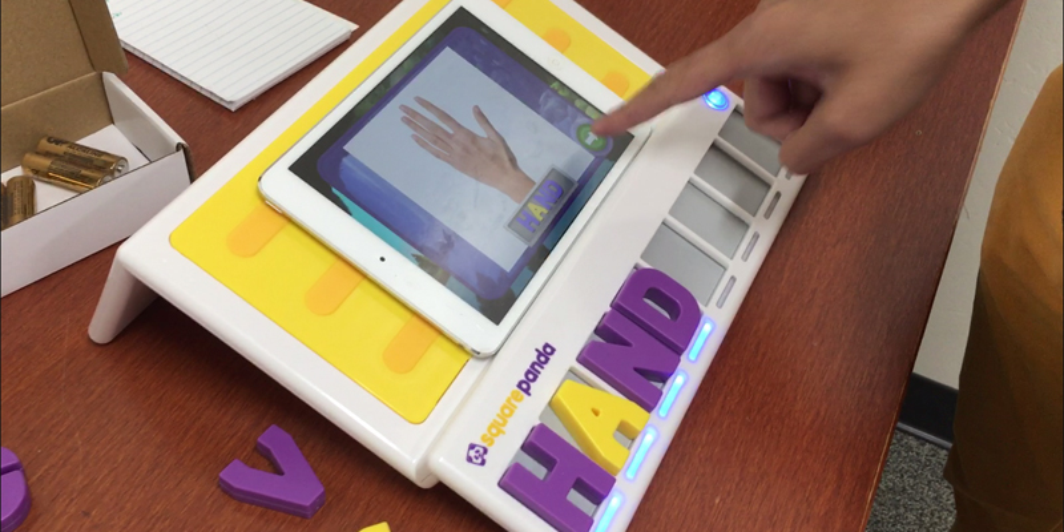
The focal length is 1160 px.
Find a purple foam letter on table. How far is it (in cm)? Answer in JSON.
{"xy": [273, 486], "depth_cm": 52.5}
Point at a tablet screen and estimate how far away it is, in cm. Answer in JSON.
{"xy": [467, 161], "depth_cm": 57.3}
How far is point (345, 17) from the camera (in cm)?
69.4
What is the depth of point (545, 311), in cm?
55.3
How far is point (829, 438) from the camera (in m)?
0.592
